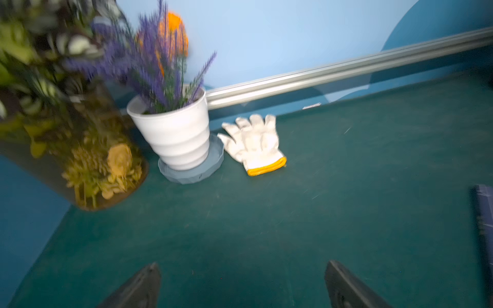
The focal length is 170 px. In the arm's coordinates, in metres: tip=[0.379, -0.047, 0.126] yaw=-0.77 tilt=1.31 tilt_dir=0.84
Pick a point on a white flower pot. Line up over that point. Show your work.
White flower pot: at (176, 133)
Where the gripper would land: (260, 303)
Offset right in the picture ≈ -0.105 m
Offset up in the picture ≈ 0.173 m
Picture right, in the arm's axes = (cos(yaw), sin(yaw)) = (cos(-0.77), sin(-0.77)) = (0.718, -0.696)
Picture up, in the arm's axes = (-sin(yaw), cos(yaw)) = (0.696, 0.718)
Move = offset right · picture right + offset up · picture up = -0.105 · (0.718, -0.696) + 0.173 · (0.696, 0.718) = (0.045, 0.197) m
Target = tip + move = (0.379, -0.047) + (0.045, 0.197) = (0.424, 0.150) m
Length of the move = √(0.045² + 0.197²) = 0.202 m
Already lined up (within 0.02 m)? 0.202 ≥ 0.02, so no
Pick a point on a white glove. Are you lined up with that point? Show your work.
White glove: at (253, 144)
Where the gripper would land: (260, 303)
Offset right in the picture ≈ 0.005 m, after correcting for the viewing angle (in raw pixels, the point is left of the landing spot)
Offset up in the picture ≈ 0.219 m
Picture right, in the arm's axes = (cos(yaw), sin(yaw)) = (cos(-0.77), sin(-0.77)) = (0.718, -0.696)
Picture up, in the arm's axes = (-sin(yaw), cos(yaw)) = (0.696, 0.718)
Move = offset right · picture right + offset up · picture up = 0.005 · (0.718, -0.696) + 0.219 · (0.696, 0.718) = (0.156, 0.154) m
Target = tip + move = (0.379, -0.047) + (0.156, 0.154) = (0.535, 0.107) m
Length of the move = √(0.156² + 0.154²) = 0.219 m
Lined up (within 0.02 m)? 0.219 ≥ 0.02, so no
